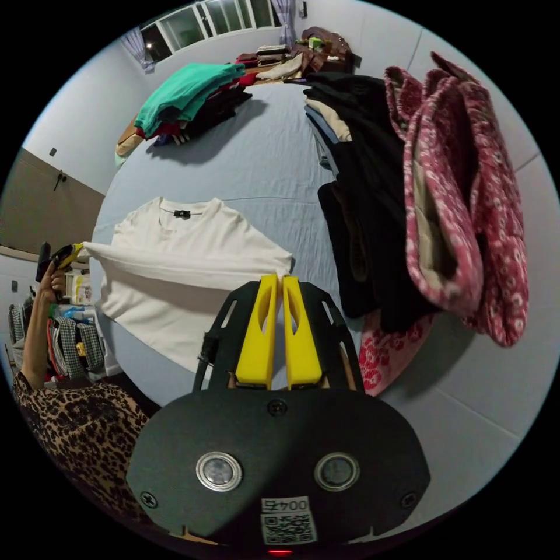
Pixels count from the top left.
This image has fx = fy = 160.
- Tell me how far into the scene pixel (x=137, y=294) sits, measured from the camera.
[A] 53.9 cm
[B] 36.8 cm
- [B]
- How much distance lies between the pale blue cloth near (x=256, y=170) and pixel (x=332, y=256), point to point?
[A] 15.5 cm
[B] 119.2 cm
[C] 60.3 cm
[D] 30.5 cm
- [D]
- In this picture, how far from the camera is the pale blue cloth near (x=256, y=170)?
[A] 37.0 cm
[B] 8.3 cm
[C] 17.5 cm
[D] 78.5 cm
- [A]
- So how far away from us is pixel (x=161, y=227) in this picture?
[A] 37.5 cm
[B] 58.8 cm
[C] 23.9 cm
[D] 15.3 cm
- [A]
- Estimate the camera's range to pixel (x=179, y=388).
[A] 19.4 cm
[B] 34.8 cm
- [B]
